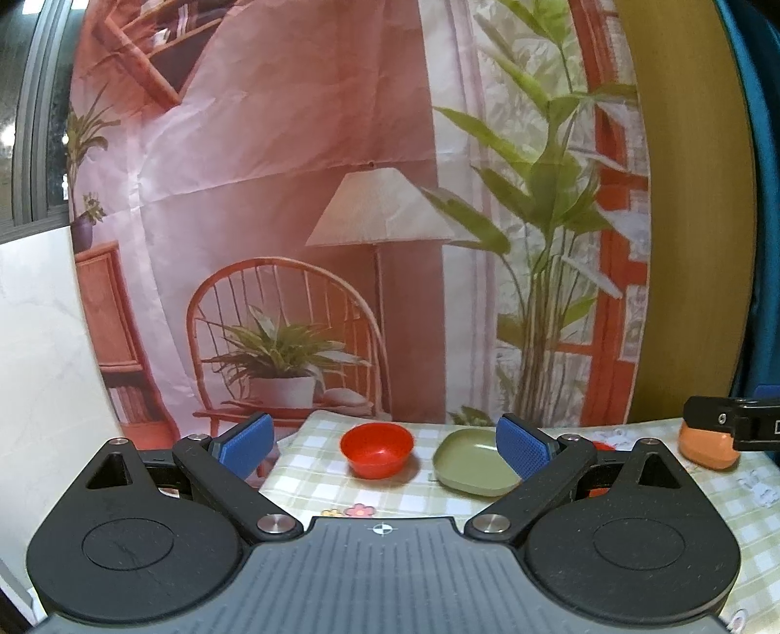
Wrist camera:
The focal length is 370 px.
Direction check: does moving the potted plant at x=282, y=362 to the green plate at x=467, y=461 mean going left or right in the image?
right
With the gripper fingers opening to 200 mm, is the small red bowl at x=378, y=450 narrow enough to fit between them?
yes
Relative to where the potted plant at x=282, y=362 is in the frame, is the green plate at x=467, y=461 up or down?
down
